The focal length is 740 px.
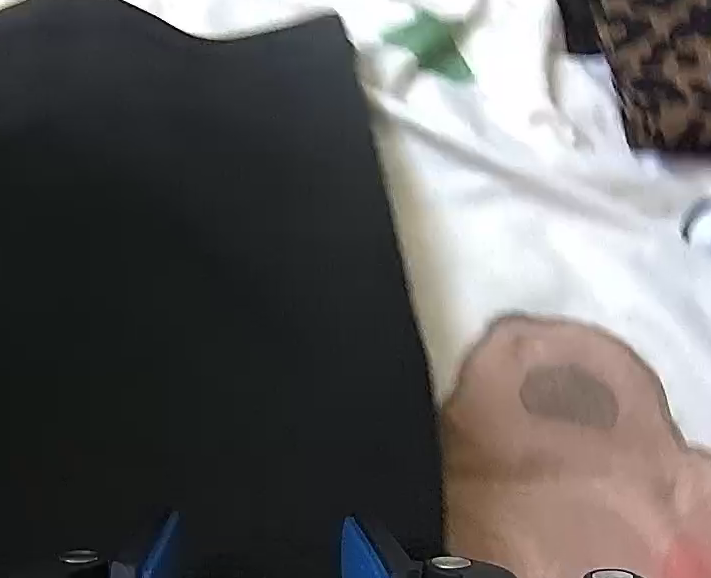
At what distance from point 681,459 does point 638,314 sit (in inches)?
2.12

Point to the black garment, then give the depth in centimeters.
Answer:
(23, 293), 21.9 centimeters

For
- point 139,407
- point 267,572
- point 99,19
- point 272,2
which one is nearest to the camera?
point 267,572

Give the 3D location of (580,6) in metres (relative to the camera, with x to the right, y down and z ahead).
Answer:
(0.117, -0.145, 0.350)

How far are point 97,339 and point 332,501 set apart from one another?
0.09m

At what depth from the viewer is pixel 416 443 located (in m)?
0.20

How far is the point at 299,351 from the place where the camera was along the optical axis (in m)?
0.21

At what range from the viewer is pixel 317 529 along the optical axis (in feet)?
0.60

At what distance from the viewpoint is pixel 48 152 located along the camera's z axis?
248 millimetres

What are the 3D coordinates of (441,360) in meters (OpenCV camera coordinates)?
(0.028, 0.023, 0.239)

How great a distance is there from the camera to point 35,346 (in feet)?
0.69

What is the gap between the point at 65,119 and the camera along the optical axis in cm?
25.7

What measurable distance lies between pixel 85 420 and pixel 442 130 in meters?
0.18

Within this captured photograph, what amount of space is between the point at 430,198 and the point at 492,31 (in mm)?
121

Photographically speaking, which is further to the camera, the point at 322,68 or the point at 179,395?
the point at 322,68

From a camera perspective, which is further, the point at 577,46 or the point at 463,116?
the point at 577,46

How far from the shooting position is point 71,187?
24.1 centimetres

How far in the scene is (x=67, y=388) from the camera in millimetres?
203
